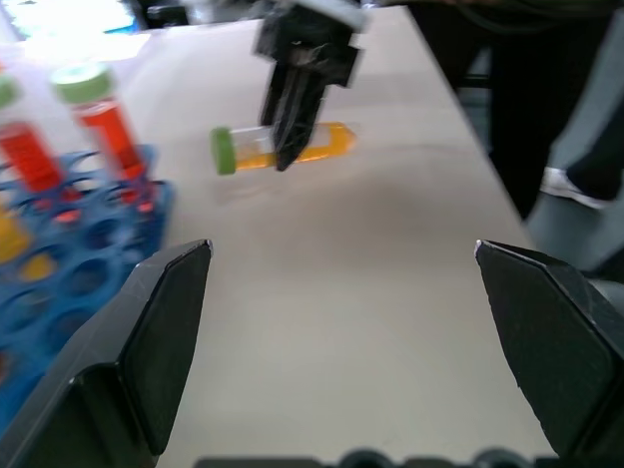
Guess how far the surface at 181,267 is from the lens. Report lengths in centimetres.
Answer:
8.1
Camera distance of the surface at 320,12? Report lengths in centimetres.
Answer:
23.2
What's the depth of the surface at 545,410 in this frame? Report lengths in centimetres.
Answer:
7.5
